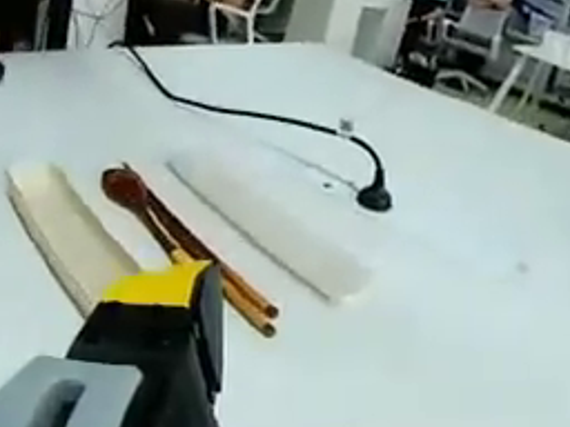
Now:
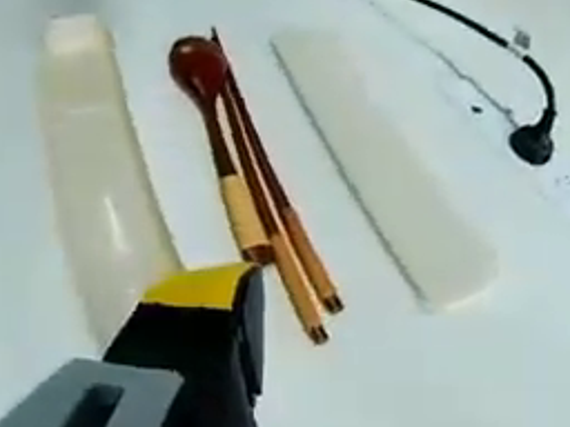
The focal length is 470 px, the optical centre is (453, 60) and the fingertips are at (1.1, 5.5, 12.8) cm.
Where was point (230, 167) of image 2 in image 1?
[172, 246]
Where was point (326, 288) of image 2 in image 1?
[263, 302]
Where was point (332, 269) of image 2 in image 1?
[262, 293]
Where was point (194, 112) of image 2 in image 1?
[132, 217]
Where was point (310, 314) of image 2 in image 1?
[256, 318]
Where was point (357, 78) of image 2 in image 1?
[235, 176]
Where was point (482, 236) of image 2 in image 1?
[359, 261]
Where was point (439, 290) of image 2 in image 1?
[338, 294]
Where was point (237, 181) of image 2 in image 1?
[180, 253]
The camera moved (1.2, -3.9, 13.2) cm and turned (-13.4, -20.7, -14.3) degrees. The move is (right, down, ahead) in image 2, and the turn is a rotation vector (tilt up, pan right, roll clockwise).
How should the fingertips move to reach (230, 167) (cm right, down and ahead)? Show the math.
In image 1: (172, 246)
Lens distortion: too large to triangulate
Estimated depth ≈ 22.9 cm
Right of the camera ≈ -12.0 cm
Down from the camera ≈ 5.8 cm
Offset = (right, down, depth) - fingertips = (-12.0, 5.8, 22.9) - (1.1, 5.5, 12.8) = (-13.1, 0.3, 10.1) cm
Between the fingers? no
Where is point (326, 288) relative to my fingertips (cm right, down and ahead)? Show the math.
In image 1: (263, 302)
Lens distortion: large, but it has little effect on this depth
With the camera's turn undone = (263, 302) rotated by (13.4, 20.7, 14.3) degrees = (416, 137)
Shift in y = 137 - 288 = -151 px
Pixels from centre = 137 - 60 = 77 px
Depth = (focal length * move down - pixels from centre * move ahead) / shift = (470 * (-3.9) - 77 * 13.2) / (-151) = (-1833 - 1016.4) / (-151) = -2849.4 / (-151) = 18.9 cm
Right of the camera ≈ -5.7 cm
Down from the camera ≈ 10.3 cm
Offset = (right, down, depth) - fingertips = (-5.7, 10.3, 18.9) - (1.1, 5.5, 12.8) = (-6.8, 4.8, 6.1) cm
Between the fingers? no
